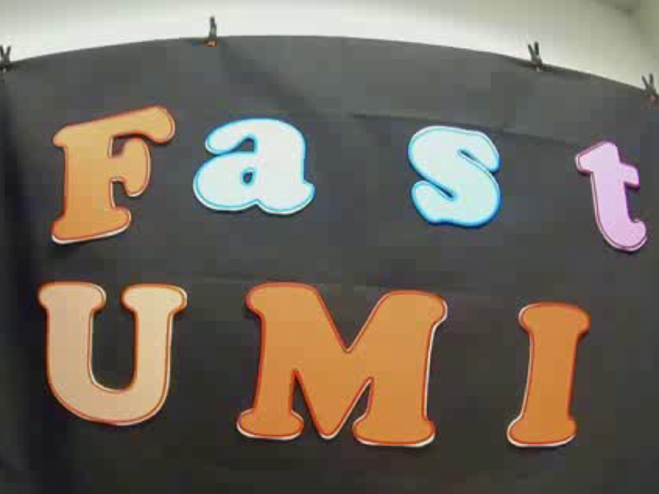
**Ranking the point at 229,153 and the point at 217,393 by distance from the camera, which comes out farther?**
point at 229,153

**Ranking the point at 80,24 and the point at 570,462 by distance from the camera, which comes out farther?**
point at 80,24

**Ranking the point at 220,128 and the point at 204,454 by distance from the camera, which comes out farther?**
point at 220,128

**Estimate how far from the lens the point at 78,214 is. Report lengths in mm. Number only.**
907

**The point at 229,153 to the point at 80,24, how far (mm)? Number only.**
629

